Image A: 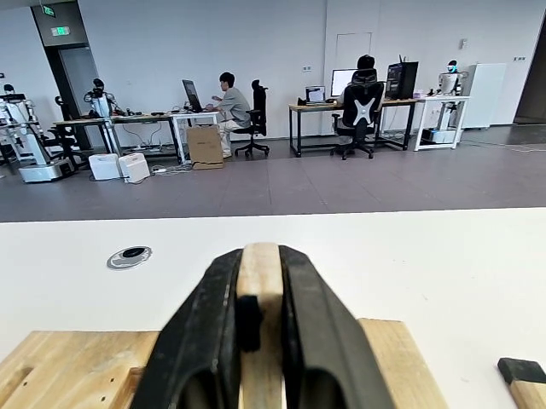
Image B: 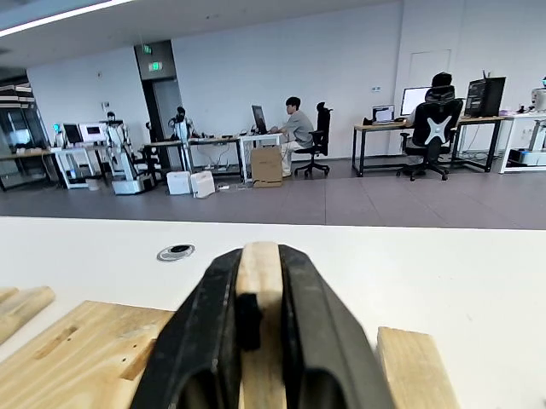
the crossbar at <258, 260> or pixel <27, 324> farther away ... pixel <27, 324>
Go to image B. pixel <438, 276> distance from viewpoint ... 10.2 inches
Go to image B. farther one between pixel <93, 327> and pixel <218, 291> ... pixel <93, 327>
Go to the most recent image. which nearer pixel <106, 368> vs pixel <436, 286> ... pixel <106, 368>
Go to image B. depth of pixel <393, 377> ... 5.7 inches
